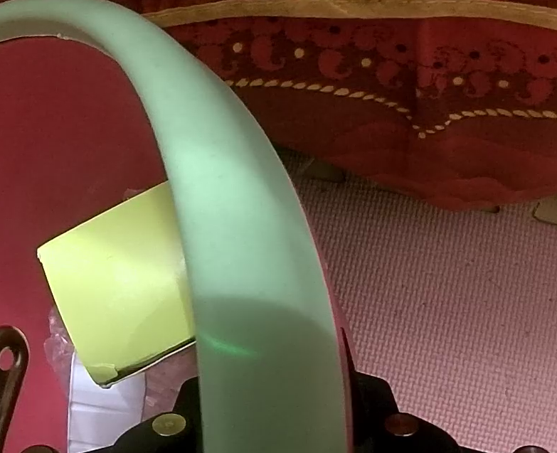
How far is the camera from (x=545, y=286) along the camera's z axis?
21.3 centimetres

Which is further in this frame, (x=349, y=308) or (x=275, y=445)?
(x=349, y=308)

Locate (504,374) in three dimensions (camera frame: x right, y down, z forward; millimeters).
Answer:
(124, 83, 210)

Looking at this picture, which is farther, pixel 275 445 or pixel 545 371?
pixel 545 371

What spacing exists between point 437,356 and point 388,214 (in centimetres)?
8.8

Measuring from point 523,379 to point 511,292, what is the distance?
0.165 feet

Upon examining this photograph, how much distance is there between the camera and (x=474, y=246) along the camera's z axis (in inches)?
9.12

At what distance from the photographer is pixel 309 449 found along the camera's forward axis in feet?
0.21

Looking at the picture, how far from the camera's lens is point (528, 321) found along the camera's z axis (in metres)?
0.21

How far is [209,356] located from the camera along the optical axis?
2.75 inches

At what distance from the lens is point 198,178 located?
82 millimetres

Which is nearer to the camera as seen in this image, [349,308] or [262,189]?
[262,189]

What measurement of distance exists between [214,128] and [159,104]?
0.01 meters

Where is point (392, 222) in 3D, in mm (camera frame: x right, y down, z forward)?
(67, -2, 251)

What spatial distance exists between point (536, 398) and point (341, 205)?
164 millimetres

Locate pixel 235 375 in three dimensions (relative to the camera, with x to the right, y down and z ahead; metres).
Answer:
(-0.007, 0.024, 0.068)

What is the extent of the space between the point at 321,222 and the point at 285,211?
0.18m

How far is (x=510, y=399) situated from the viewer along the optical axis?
206 millimetres

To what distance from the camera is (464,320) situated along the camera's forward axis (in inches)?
8.86

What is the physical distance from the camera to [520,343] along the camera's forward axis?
0.21 m

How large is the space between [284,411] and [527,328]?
0.20m
